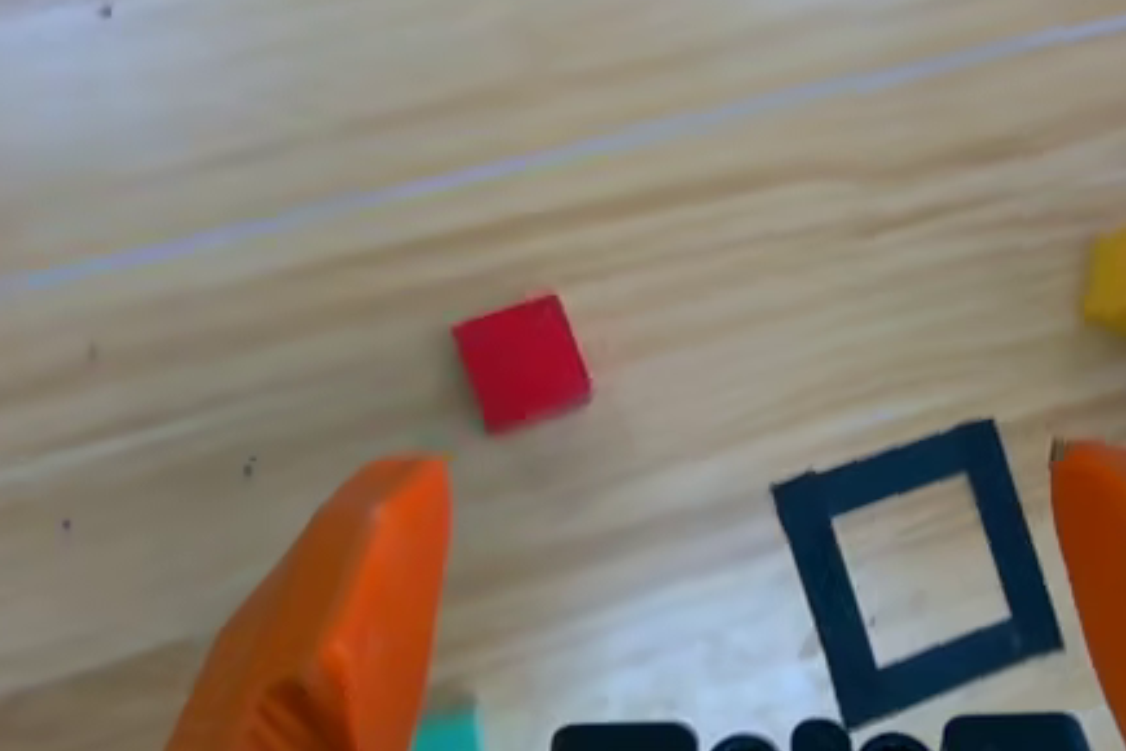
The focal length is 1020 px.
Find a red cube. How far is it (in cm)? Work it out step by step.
Location: (521, 356)
Endpoints: (504, 308), (542, 418)
Apparent size = √((542 - 504)² + (418 - 308)²) = 116 px
True size ≈ 4.2 cm
Distance = focal length · true size / apparent size = 1020 · 4.2 / 116 = 36.9 cm
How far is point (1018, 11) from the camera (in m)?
0.457
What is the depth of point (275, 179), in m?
0.395
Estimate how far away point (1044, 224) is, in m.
0.447
